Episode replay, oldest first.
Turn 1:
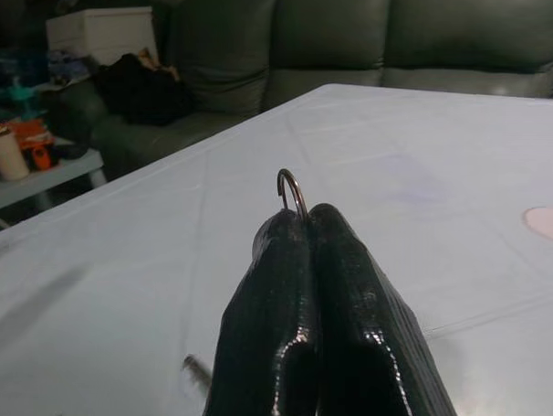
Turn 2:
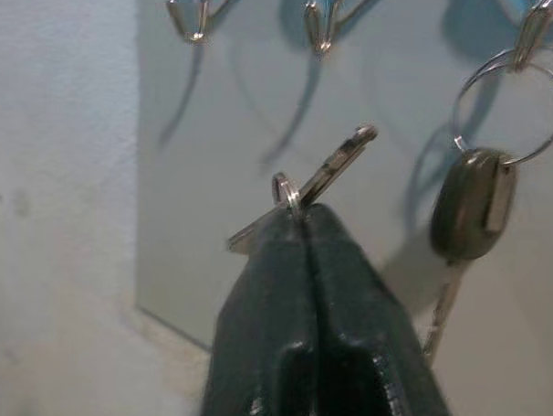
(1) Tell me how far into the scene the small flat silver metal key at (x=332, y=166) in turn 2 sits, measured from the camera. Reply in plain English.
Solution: The distance from the camera to the small flat silver metal key at (x=332, y=166) in turn 2 is 116 millimeters.
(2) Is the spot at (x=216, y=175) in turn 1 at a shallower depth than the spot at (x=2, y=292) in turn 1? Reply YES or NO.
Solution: NO.
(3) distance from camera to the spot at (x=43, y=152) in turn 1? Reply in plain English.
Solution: The range from the camera to the spot at (x=43, y=152) in turn 1 is 1053 millimeters.
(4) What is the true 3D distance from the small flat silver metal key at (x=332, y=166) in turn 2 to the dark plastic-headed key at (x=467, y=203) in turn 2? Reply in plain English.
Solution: In the real scene, the small flat silver metal key at (x=332, y=166) in turn 2 and the dark plastic-headed key at (x=467, y=203) in turn 2 are separated by 42 millimeters, point to point.
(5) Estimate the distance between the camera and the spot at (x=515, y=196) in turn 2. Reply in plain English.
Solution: Relative to the camera, the spot at (x=515, y=196) in turn 2 sits at a depth of 109 millimeters.
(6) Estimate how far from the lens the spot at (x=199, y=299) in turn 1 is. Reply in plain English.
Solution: In camera coordinates, the spot at (x=199, y=299) in turn 1 has a depth of 229 millimeters.
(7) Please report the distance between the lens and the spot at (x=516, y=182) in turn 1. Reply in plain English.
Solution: The estimated depth of the spot at (x=516, y=182) in turn 1 from the camera is 340 millimeters.
